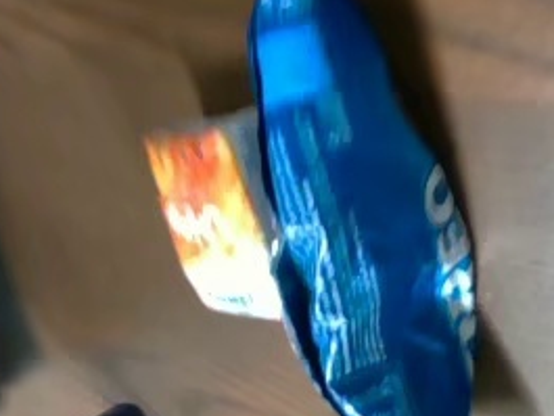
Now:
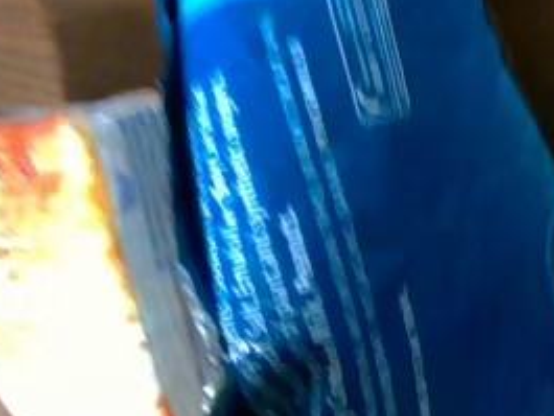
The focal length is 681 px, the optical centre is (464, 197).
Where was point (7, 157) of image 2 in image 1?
[189, 151]
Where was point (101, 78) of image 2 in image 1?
[223, 102]
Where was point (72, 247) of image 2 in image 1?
[225, 193]
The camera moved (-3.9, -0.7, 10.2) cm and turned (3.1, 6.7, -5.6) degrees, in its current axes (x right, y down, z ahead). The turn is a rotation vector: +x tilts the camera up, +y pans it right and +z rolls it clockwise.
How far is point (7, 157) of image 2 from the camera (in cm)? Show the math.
Match in image 1: (189, 151)
Lens distortion: small
With the camera's turn undone = (189, 151) rotated by (-3.1, -6.7, 5.6) degrees = (97, 154)
Disparity in x = 97 − 7 = 90 px
Pixels from centre = 97 − 464 = -367 px
Depth = (focal length × move right − pixels from centre × move ahead) / disparity = (681 × (-3.9) − (-367) × 10.2) / 90 = (-2655.9 − (-3743.4)) / 90 = 1087.5 / 90 = 12.1 cm
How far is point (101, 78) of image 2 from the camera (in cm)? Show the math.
Match in image 1: (223, 102)
Lens distortion: small
With the camera's turn undone = (223, 102) rotated by (-3.1, -6.7, 5.6) degrees = (141, 108)
Disparity in x = 141 − 101 = 40 px
Pixels from centre = 141 − 464 = -323 px
Depth = (focal length × move right − pixels from centre × move ahead) / disparity = (681 × (-3.9) − (-323) × 10.2) / 40 = (-2655.9 − (-3294.6)) / 40 = 638.7 / 40 = 16.0 cm
